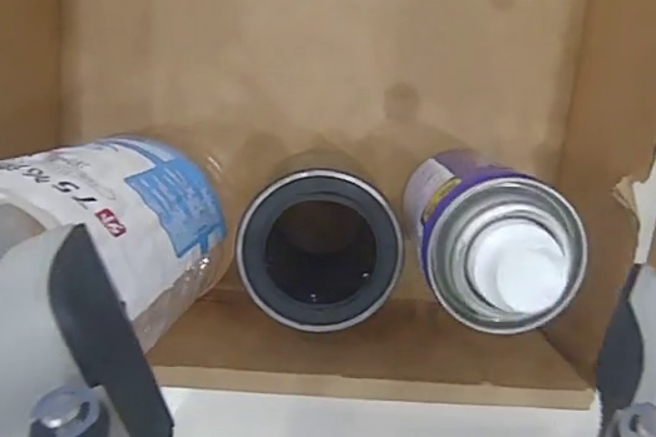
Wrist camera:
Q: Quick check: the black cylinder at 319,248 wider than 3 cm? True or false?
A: true
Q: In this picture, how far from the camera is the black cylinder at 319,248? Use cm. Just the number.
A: 19.6
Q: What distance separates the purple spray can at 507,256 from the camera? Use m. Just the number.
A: 0.148
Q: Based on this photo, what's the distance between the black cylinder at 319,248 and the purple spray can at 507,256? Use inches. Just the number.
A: 2.7
